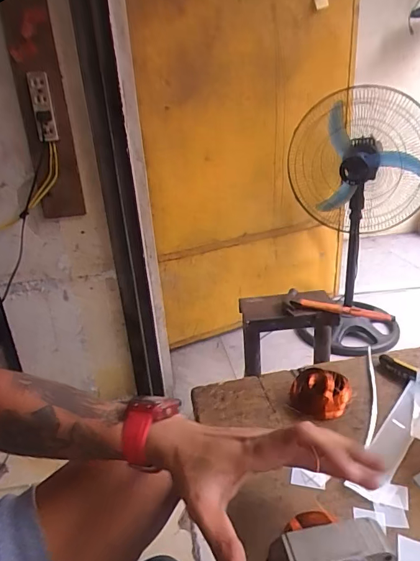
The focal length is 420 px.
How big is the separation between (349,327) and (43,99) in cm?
145.4

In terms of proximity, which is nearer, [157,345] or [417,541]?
[417,541]

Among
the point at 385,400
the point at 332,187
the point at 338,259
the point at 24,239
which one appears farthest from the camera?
the point at 338,259

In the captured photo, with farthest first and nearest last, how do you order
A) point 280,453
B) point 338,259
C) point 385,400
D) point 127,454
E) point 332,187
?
point 338,259
point 332,187
point 385,400
point 127,454
point 280,453

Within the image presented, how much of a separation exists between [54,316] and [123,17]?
2.481 ft

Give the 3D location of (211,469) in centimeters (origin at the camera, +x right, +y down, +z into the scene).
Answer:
(0.1, 14.8, 32.8)

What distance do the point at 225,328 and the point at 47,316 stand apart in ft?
3.039

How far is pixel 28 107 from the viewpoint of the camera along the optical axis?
91.0 cm

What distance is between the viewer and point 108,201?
1.049 metres

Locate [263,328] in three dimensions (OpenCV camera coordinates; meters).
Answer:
(0.146, 0.131, 1.135)

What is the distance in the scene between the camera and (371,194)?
1.522 metres

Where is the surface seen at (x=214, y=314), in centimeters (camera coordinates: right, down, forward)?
(1.8, 15.0, 185.9)

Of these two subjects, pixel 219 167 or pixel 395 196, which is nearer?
pixel 395 196

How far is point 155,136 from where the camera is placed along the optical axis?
1522mm

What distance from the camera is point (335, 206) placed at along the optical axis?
157.0 centimetres

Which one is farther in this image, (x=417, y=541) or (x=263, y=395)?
(x=263, y=395)

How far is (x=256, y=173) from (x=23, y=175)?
3.393ft

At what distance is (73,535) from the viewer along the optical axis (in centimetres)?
43.2

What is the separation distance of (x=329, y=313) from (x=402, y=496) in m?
0.748

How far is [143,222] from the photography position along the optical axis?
42.25 inches

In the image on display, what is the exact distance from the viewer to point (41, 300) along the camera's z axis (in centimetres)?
110.4

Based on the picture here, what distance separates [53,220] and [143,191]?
9.14 inches

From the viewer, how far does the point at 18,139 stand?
3.101 ft
